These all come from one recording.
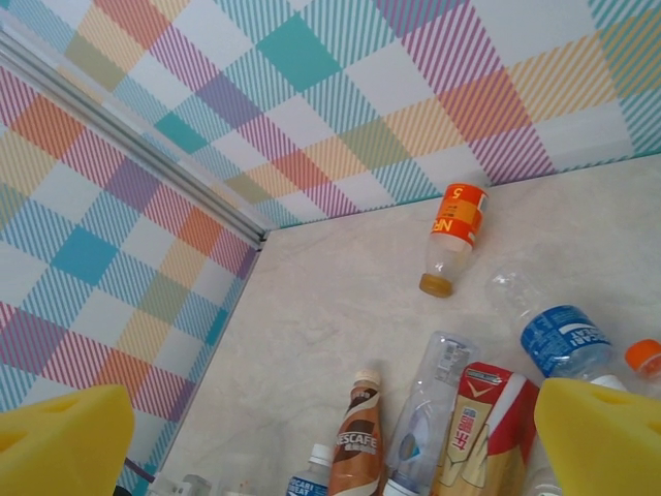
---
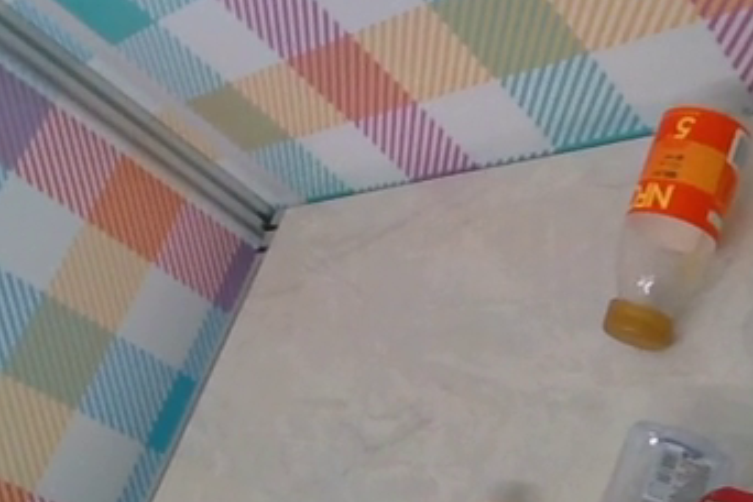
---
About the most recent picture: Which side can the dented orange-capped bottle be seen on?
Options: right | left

right

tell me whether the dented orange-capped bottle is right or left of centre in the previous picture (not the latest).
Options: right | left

right

